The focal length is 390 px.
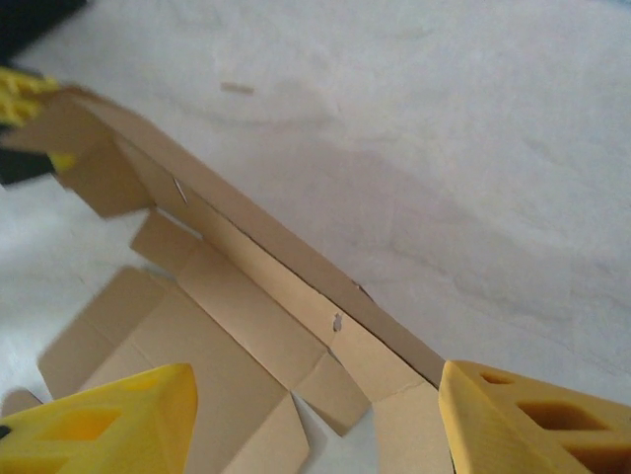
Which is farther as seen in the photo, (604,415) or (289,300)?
(289,300)

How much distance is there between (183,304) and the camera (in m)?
0.35

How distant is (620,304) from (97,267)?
18.21 inches

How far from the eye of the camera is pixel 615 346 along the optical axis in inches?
11.61

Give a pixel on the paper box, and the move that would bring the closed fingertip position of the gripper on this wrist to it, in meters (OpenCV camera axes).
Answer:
[246, 296], offset (-0.059, 0.017, 0.254)

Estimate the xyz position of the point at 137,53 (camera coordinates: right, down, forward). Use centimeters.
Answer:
(-21.0, -22.3, 46.5)

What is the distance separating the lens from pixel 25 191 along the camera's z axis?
0.42m

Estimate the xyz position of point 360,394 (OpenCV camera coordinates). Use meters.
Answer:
(0.040, 0.125, 0.308)

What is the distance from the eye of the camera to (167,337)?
34.5 cm

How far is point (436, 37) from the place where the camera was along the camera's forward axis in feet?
1.35

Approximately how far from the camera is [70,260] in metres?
0.39

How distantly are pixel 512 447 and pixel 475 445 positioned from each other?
0.049 ft

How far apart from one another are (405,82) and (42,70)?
0.44 meters

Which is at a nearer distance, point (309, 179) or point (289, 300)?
point (289, 300)

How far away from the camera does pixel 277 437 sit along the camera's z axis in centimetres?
30.6

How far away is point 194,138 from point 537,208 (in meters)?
0.34

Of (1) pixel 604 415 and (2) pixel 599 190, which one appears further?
(2) pixel 599 190

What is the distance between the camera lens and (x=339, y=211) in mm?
362
